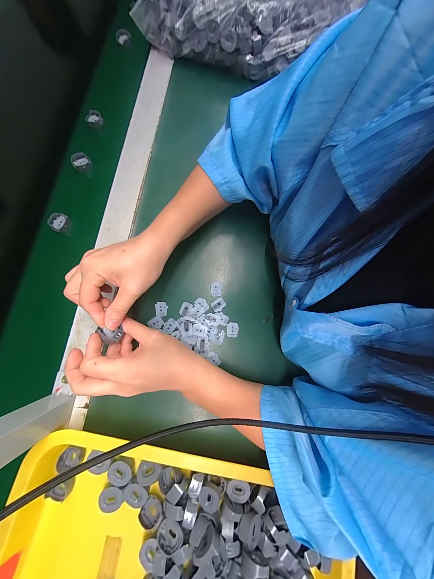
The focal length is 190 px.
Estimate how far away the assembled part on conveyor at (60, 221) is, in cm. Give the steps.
Opposite edges: (47, 223), (71, 223)
Actual span ≈ 3.8 cm
Apparent span = 71 − 47 = 24 px
Distance = focal length × actual span ÷ apparent span = 190 × 3.8 ÷ 24 = 30.1 cm
